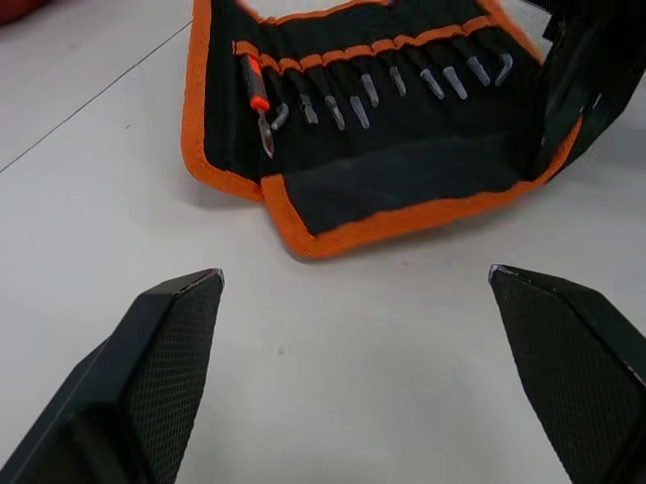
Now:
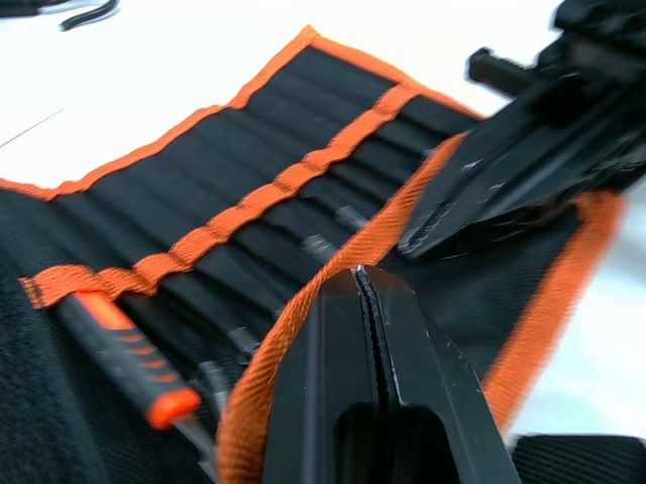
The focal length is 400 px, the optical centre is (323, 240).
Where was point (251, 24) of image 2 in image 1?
out of view
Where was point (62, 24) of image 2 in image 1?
out of view
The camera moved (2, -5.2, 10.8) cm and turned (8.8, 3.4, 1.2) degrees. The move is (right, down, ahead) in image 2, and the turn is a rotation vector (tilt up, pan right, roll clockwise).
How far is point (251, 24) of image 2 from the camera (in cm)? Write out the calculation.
Same point in image 1: out of view, so can't triangulate
Depth by eye: about 28.1 cm
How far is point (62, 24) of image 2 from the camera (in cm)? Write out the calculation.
Same point in image 1: out of view, so can't triangulate
Depth by eye: about 30.3 cm
